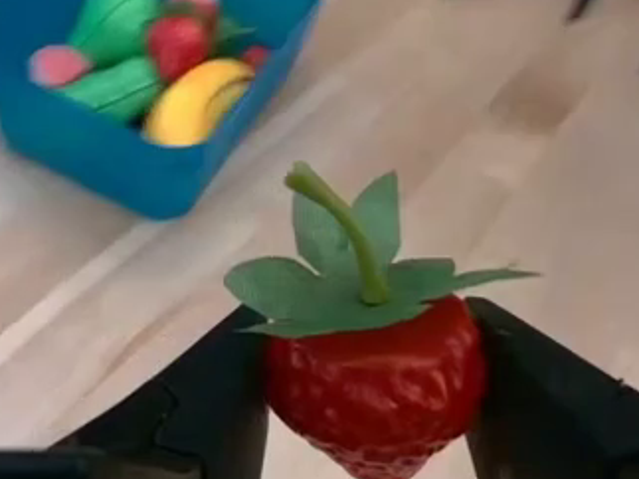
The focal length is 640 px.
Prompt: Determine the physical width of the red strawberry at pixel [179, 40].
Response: 3.3 cm.

